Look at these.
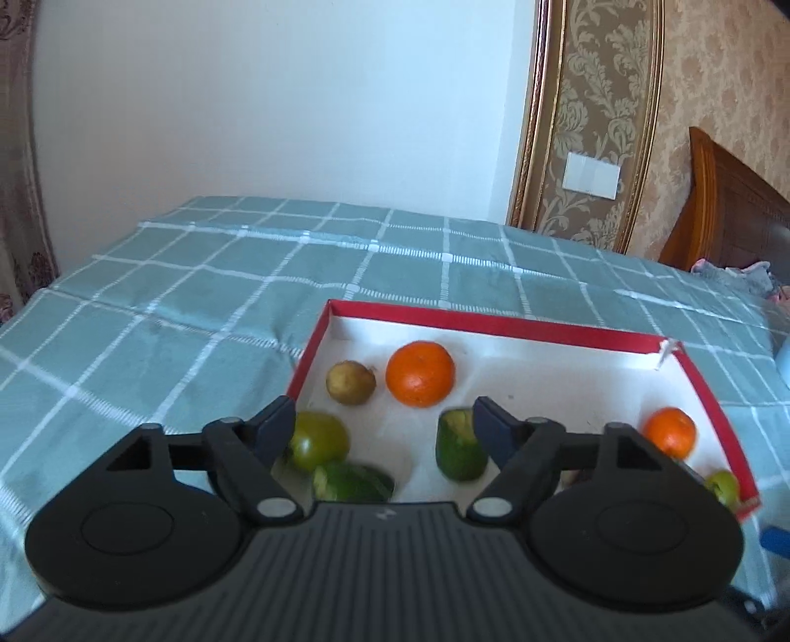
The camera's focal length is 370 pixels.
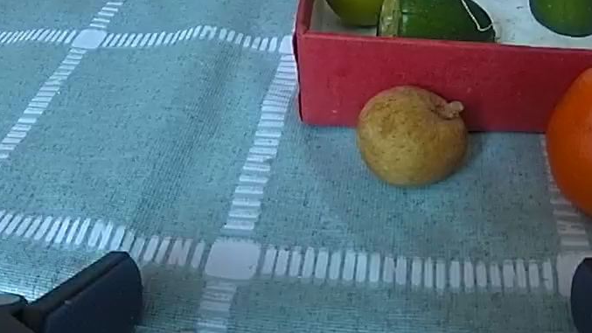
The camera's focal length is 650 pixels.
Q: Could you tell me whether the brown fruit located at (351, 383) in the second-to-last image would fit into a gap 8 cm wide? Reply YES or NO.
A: YES.
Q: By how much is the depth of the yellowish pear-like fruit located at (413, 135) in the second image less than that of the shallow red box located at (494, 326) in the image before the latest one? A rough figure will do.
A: 10 cm.
